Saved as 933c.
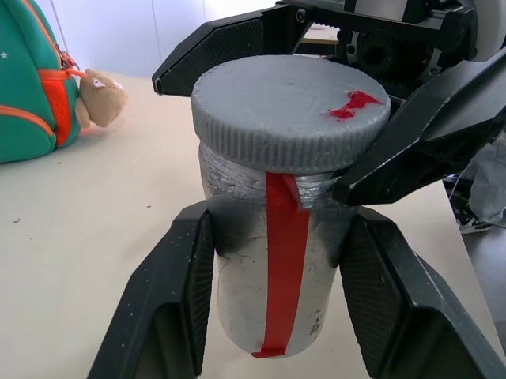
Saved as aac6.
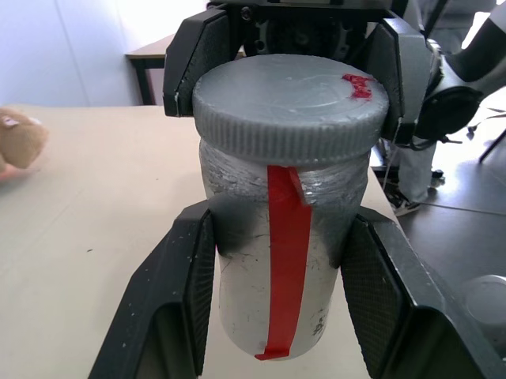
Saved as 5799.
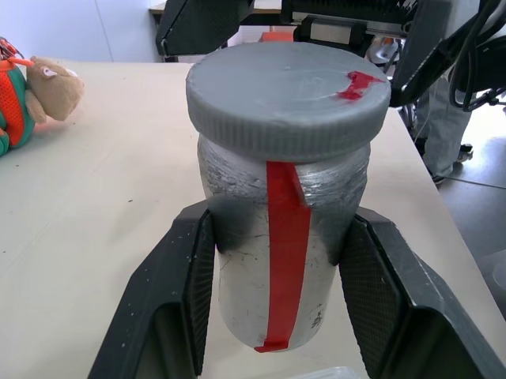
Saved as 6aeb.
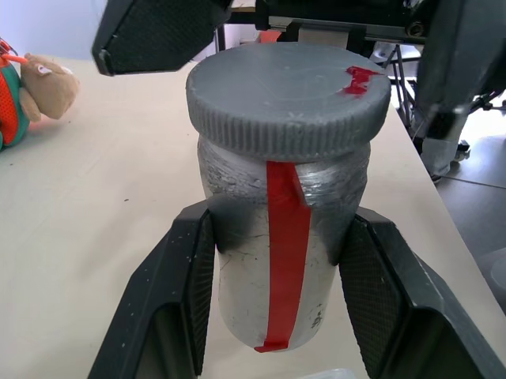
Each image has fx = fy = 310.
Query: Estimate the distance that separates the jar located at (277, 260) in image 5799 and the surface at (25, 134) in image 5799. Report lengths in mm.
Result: 419 millimetres or so.
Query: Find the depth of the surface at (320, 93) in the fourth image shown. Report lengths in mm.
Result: Around 65 millimetres.
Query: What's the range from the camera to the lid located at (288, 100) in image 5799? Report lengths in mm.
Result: Somewhere near 63 millimetres.
